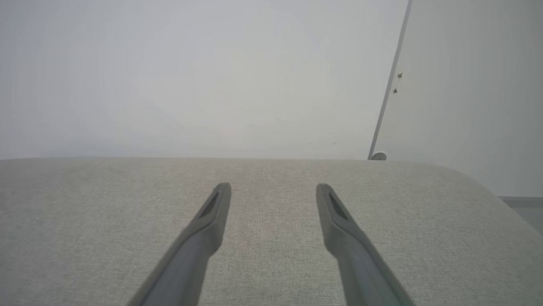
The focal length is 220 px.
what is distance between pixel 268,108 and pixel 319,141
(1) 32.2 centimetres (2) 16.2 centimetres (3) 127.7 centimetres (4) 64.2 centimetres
2
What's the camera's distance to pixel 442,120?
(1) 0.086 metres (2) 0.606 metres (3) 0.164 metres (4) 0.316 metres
2
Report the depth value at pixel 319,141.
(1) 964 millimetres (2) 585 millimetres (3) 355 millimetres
2
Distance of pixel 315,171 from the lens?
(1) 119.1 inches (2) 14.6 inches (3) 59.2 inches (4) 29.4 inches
2
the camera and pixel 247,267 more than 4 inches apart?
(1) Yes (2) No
1
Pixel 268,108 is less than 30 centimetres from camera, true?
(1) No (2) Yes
1
